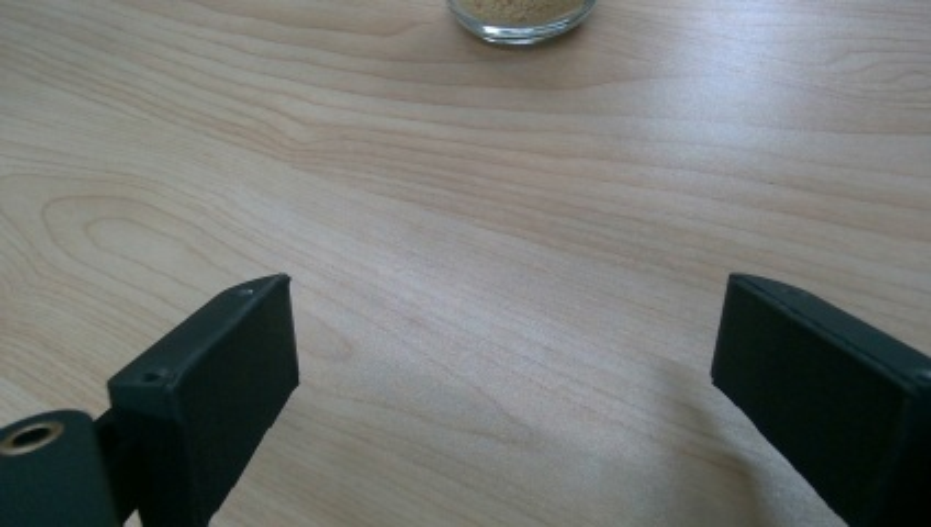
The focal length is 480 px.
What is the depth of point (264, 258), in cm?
13.9
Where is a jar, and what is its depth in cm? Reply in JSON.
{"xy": [512, 23], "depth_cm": 16.5}
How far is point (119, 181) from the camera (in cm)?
16.3
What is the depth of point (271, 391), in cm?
8.0
